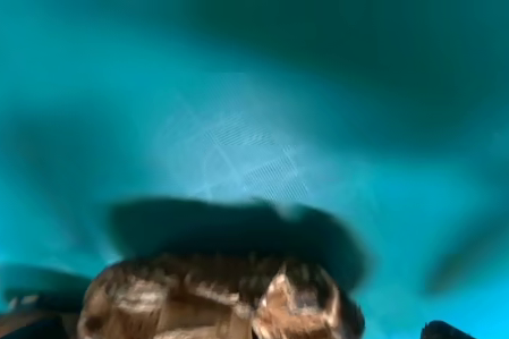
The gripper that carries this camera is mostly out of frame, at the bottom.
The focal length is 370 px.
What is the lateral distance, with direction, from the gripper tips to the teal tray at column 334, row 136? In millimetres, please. 20 millimetres to the right
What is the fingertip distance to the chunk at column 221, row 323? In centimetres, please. 0.8 centimetres
